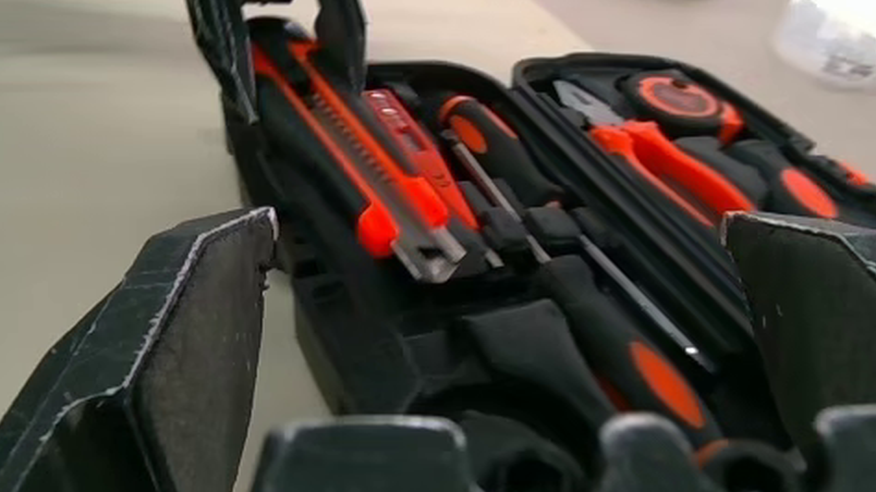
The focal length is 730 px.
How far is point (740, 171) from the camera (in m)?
0.34
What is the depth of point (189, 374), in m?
0.07
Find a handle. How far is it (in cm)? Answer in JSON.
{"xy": [481, 130], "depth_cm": 32.9}
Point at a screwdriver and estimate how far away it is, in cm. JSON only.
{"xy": [620, 354], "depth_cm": 22.8}
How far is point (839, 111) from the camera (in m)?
0.55
